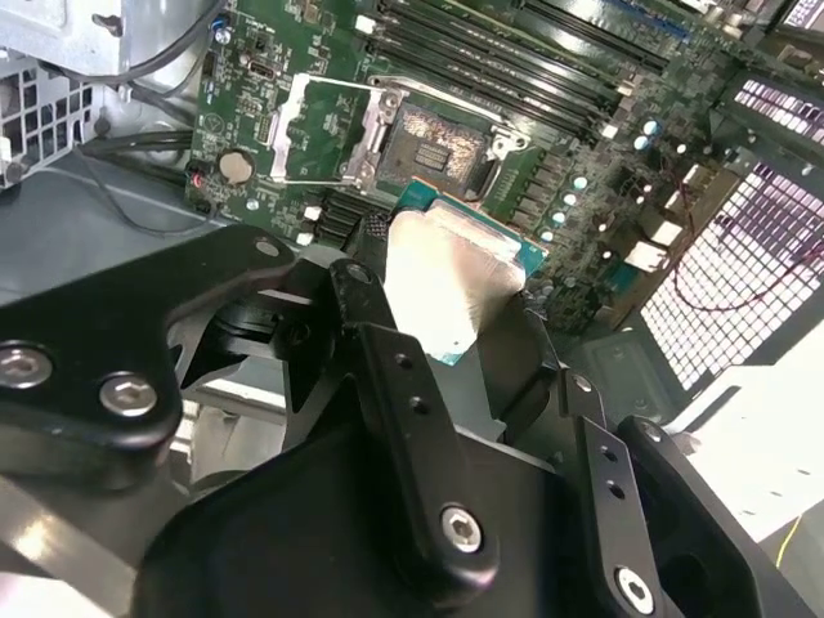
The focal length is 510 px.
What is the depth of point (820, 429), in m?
0.47
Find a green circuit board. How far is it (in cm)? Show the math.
Pixel: (576, 74)
Edge pixels: (232, 36), (675, 186)
Apparent size = √((675 - 232)² + (186 - 36)²) = 468 px
Actual size ≈ 27.7 cm
Depth = focal length × actual size / apparent size = 510 × 27.7 / 468 = 30.2 cm
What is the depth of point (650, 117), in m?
0.30
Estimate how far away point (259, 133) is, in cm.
31.3
